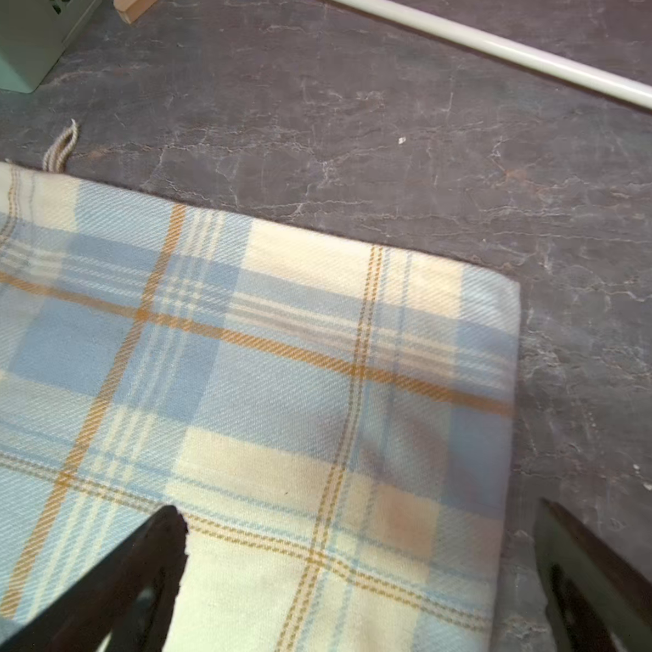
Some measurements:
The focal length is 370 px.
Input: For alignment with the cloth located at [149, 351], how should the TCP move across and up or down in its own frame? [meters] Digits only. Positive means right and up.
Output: -0.138, -0.041
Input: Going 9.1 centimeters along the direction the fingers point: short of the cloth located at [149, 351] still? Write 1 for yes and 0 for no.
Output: 1
